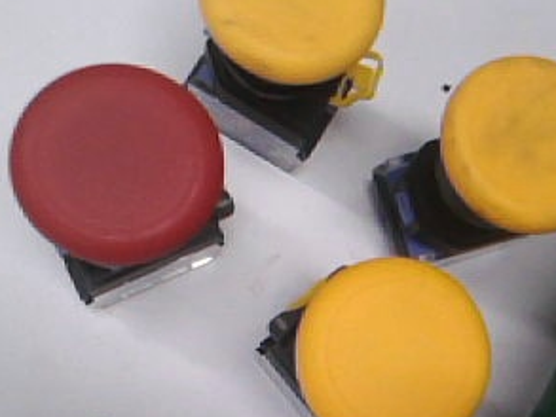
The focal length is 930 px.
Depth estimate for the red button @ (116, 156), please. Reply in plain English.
Roughly 17.2 cm.
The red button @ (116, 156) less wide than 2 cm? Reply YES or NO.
NO
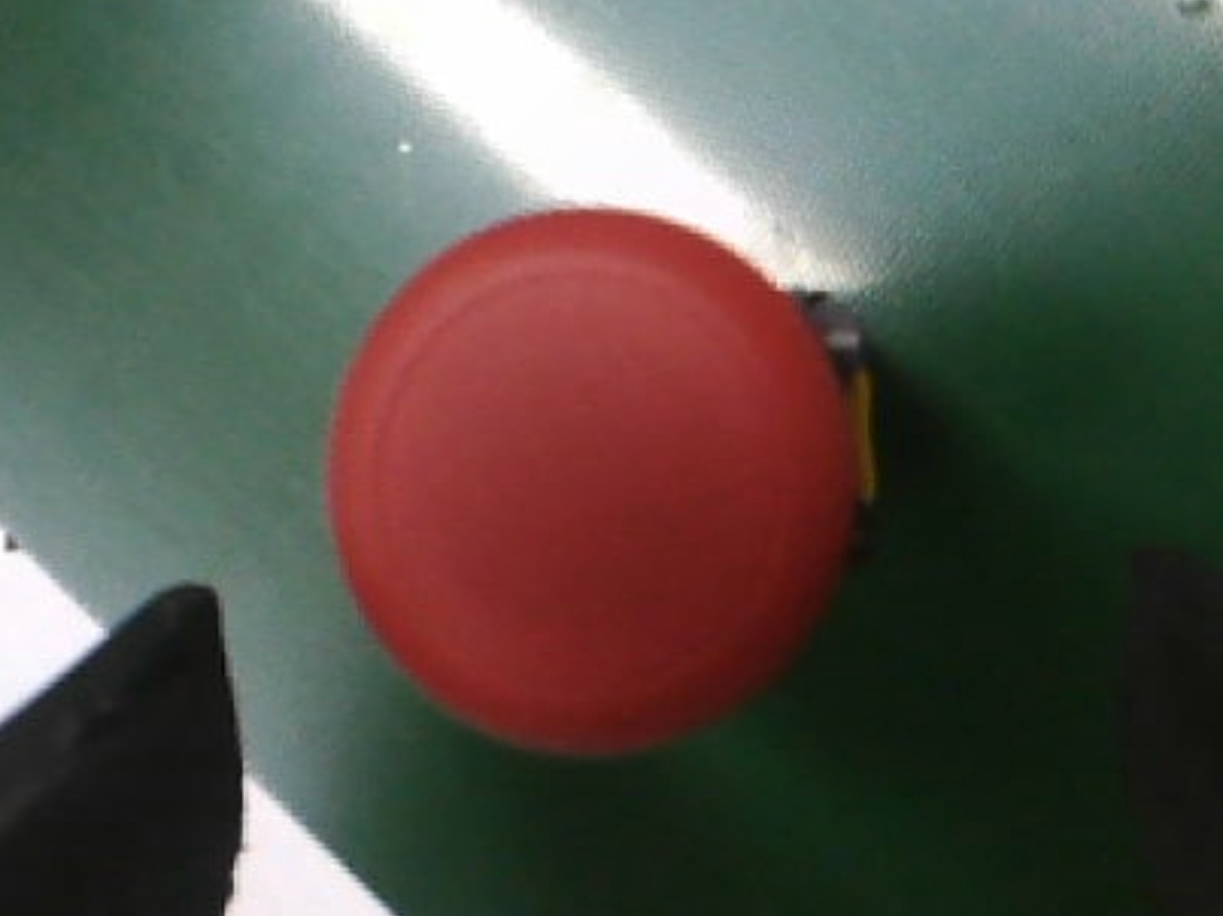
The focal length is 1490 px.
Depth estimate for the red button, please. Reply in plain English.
Roughly 9.6 cm.
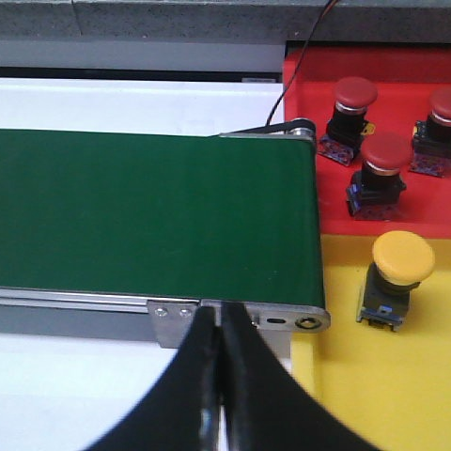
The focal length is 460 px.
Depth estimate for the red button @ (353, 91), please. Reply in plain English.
Roughly 39.6 cm.
